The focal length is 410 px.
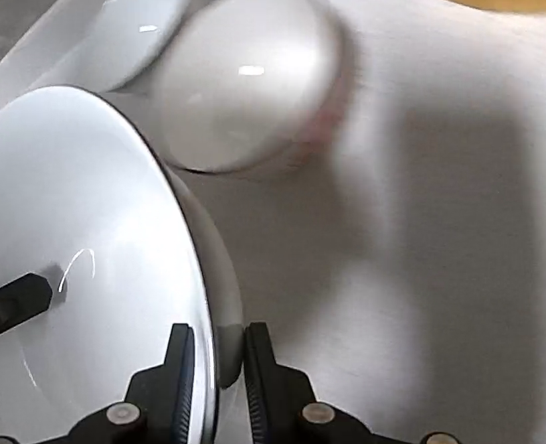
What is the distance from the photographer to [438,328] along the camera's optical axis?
0.656 feet

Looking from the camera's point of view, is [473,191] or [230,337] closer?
[230,337]

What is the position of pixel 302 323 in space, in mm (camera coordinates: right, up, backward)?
(18, -59, -239)

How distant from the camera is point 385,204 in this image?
22.8 cm

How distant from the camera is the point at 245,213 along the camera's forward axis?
0.892ft

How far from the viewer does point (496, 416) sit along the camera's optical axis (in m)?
0.17

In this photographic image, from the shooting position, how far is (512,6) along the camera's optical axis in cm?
18.2

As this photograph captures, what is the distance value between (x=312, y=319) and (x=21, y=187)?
0.562 ft

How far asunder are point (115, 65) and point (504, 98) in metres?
0.27

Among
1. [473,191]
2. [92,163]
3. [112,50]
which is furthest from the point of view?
[112,50]

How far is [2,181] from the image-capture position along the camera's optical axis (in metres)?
0.16

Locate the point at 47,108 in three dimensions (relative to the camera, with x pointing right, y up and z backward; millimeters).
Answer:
(-84, 44, -136)

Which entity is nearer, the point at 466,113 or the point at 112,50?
the point at 466,113

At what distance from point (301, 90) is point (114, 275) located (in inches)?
4.55

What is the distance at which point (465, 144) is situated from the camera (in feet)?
0.69

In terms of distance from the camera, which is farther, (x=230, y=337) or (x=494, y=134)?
(x=494, y=134)

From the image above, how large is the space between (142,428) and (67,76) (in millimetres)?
490

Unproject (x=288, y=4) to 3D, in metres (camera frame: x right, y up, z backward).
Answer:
(0.011, 0.111, -0.191)

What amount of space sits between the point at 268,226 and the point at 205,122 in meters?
0.08

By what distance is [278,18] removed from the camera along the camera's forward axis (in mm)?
193

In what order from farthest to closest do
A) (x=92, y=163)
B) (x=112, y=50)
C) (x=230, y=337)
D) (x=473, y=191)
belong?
(x=112, y=50), (x=473, y=191), (x=92, y=163), (x=230, y=337)

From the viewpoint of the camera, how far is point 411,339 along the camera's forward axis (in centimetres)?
20.6

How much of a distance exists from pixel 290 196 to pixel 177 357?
0.577ft
